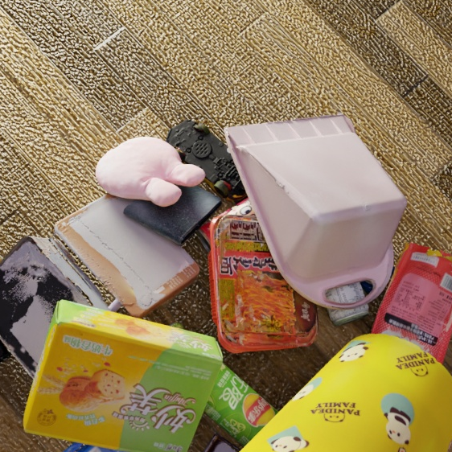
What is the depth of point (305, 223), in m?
0.979
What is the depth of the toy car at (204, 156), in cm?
109.8
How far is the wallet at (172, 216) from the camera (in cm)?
105.9
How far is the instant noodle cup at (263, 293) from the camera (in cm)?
102.7
